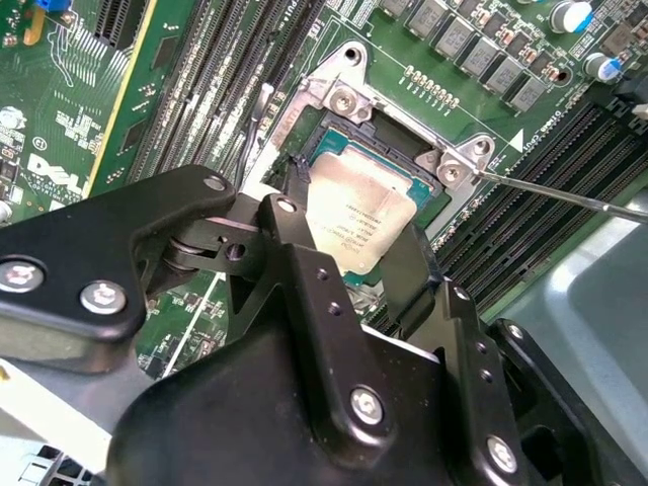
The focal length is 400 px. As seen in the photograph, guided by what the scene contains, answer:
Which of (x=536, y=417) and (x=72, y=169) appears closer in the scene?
(x=536, y=417)

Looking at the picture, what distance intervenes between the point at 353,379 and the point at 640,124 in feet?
0.421

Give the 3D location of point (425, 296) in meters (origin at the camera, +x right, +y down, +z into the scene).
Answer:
(0.032, 0.017, 0.123)

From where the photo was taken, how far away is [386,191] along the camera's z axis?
147mm

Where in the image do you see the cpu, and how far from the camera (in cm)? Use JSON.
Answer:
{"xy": [359, 208], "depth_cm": 14.9}

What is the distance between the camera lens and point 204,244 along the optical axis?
0.104m

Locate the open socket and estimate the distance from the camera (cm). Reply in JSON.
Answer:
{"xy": [349, 137], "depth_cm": 14.2}

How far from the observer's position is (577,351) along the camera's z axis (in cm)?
14.8

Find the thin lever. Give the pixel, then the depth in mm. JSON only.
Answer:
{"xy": [567, 197], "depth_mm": 108}

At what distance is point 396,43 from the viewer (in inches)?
5.07

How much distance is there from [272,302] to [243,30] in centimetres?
8.9

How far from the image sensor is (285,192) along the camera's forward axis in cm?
12.2

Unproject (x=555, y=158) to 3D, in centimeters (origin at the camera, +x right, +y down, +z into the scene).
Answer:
(8.5, -3.0, 14.6)

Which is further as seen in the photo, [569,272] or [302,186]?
[569,272]

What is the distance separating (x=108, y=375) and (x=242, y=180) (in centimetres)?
10.1

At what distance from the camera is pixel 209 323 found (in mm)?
198

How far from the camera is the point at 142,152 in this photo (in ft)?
0.481

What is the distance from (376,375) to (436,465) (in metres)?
0.019

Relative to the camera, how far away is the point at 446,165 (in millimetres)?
143

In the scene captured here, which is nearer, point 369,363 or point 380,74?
point 369,363
